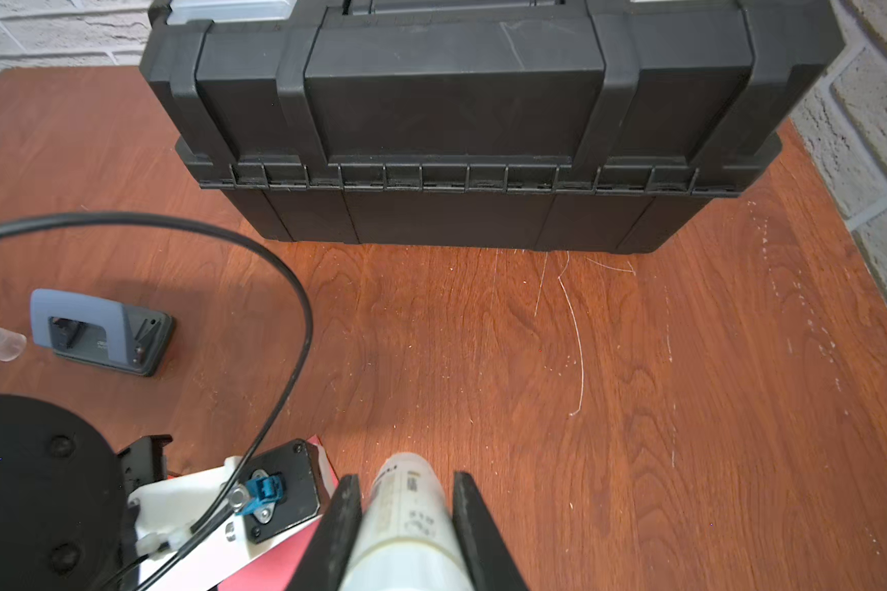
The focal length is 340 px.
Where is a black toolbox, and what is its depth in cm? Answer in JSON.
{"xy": [514, 124], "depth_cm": 20.9}
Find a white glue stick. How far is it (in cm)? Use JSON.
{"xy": [404, 572], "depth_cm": 5.2}
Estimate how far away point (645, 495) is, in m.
0.239
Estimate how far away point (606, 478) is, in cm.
24.5
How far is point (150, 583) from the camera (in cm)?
14.0
